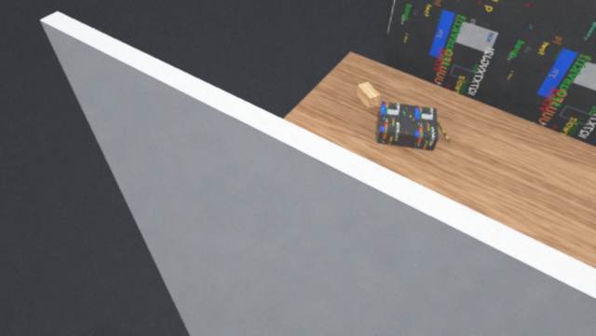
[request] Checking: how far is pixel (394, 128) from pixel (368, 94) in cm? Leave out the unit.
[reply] 12.7
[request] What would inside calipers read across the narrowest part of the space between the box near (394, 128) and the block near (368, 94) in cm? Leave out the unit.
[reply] 2.8
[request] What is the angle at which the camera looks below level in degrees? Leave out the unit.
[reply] 50
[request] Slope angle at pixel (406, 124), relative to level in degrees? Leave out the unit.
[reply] 0
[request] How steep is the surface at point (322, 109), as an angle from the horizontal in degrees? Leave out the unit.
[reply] 0
